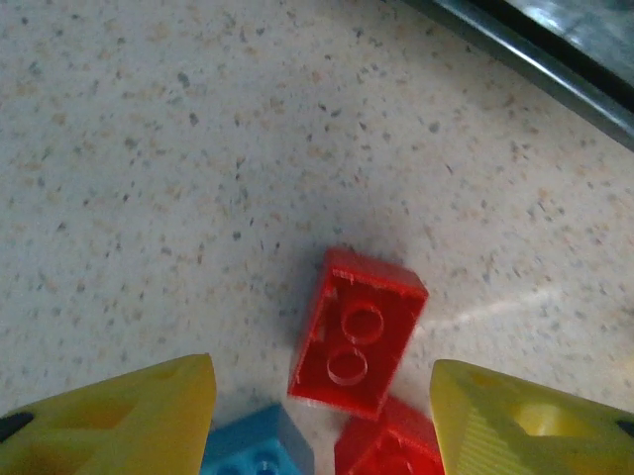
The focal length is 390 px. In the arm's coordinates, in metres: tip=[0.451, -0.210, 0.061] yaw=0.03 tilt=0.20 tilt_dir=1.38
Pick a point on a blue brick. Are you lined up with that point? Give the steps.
Blue brick: at (254, 445)
Going straight down, the gripper lands at: (318, 317)
Gap right in the image ~ -0.024 m
Gap up in the image ~ -0.051 m
Image right, in the arm's axes = (cos(yaw), sin(yaw)) = (cos(0.03), sin(0.03)) = (1.000, 0.030)
Image up, in the arm's axes = (-sin(yaw), cos(yaw)) = (-0.030, 1.000)
Move = gap right * image right + gap up * image up = -0.024 * (1.000, 0.030) + (-0.051) * (-0.030, 1.000) = (-0.022, -0.052) m
Goal = tip + move = (0.451, -0.210) + (-0.022, -0.052) = (0.429, -0.262) m
Length of the move = sqrt((-0.022)**2 + (-0.052)**2) = 0.056 m
Lined up (within 0.02 m)? 0.056 >= 0.02, so no
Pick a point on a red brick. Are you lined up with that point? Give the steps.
Red brick: at (358, 332)
Going straight down, the gripper lands at: (318, 317)
Gap right in the image ~ 0.012 m
Gap up in the image ~ -0.002 m
Image right, in the arm's axes = (cos(yaw), sin(yaw)) = (cos(0.03), sin(0.03)) = (1.000, 0.030)
Image up, in the arm's axes = (-sin(yaw), cos(yaw)) = (-0.030, 1.000)
Move = gap right * image right + gap up * image up = 0.012 * (1.000, 0.030) + (-0.002) * (-0.030, 1.000) = (0.012, -0.002) m
Goal = tip + move = (0.451, -0.210) + (0.012, -0.002) = (0.463, -0.212) m
Length of the move = sqrt(0.012**2 + (-0.002)**2) = 0.012 m
Lined up (within 0.02 m)? 0.012 < 0.02, so yes
